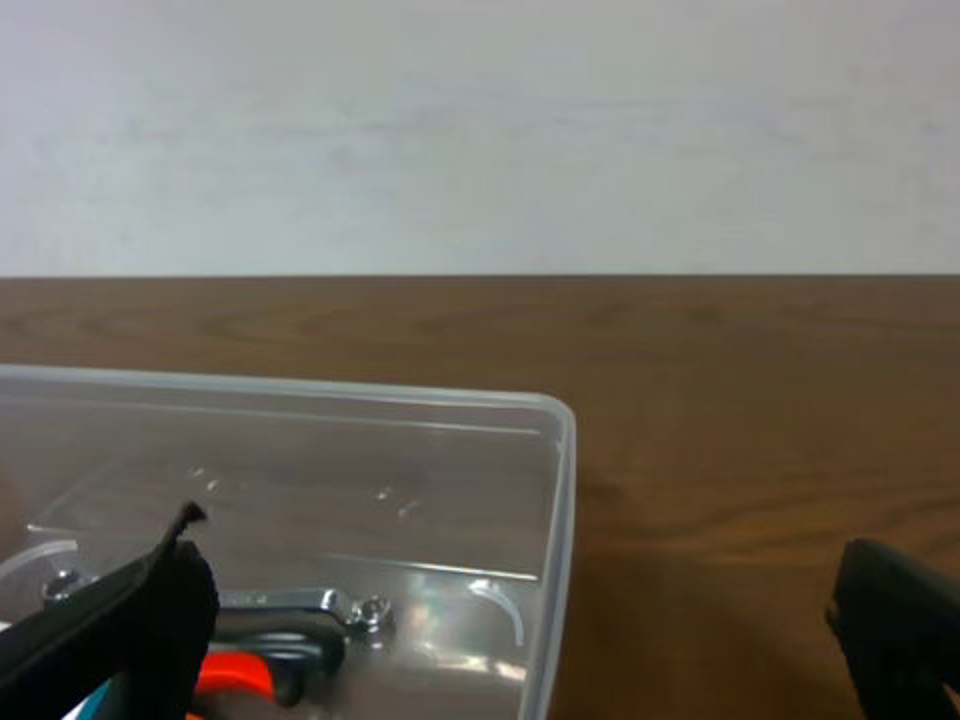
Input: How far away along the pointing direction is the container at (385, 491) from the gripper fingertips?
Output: approx. 17.8 cm
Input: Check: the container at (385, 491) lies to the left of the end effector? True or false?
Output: true
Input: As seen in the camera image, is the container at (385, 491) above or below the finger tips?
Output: above
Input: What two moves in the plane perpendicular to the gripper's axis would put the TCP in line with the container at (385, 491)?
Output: left by 6.3 cm, down by 11.2 cm
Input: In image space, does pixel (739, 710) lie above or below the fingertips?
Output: below
